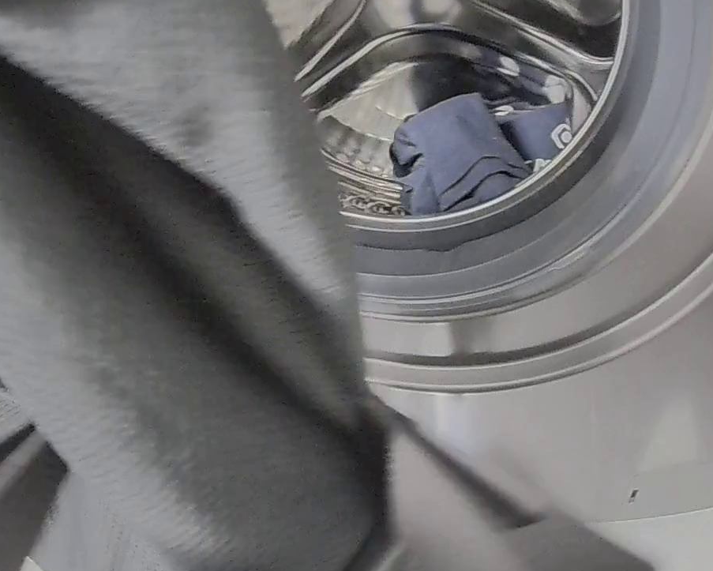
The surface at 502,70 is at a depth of 42.8 cm.
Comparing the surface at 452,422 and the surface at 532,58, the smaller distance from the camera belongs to the surface at 452,422.
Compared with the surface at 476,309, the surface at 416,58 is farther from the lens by 17.4 cm.
